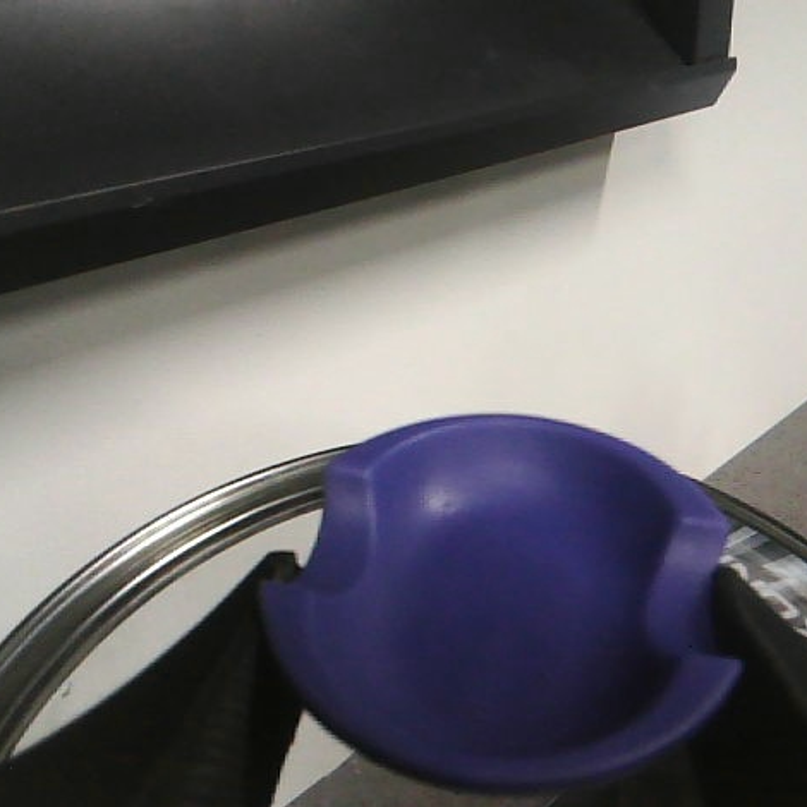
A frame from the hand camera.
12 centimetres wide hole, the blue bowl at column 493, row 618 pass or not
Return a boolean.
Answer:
true
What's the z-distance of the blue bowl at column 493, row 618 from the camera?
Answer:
10.8 centimetres
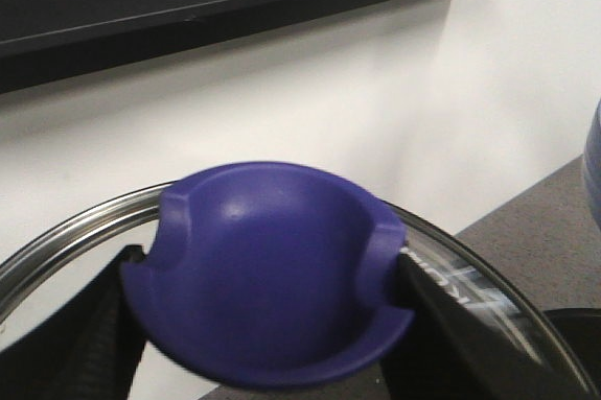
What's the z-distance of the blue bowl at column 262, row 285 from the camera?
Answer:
11.0 centimetres
